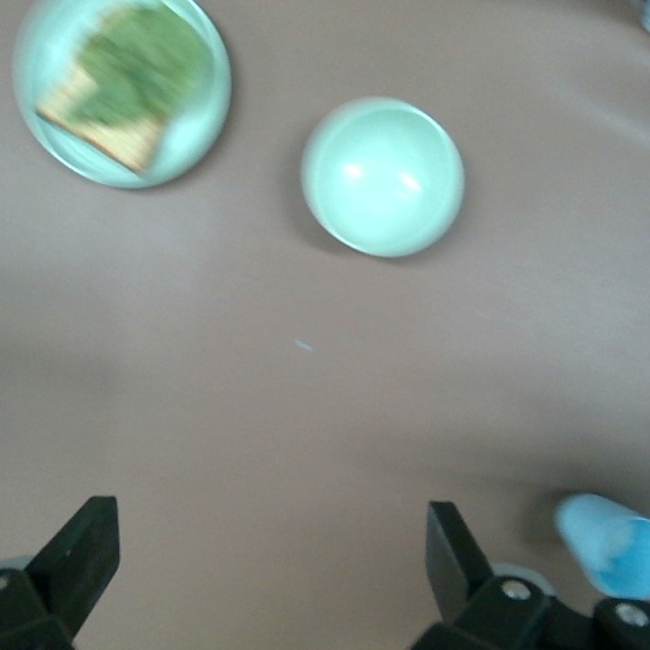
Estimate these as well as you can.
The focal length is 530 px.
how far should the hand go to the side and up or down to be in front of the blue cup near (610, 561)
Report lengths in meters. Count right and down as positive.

[0.28, 0.17]

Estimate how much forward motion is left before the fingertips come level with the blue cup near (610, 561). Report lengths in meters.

0.29

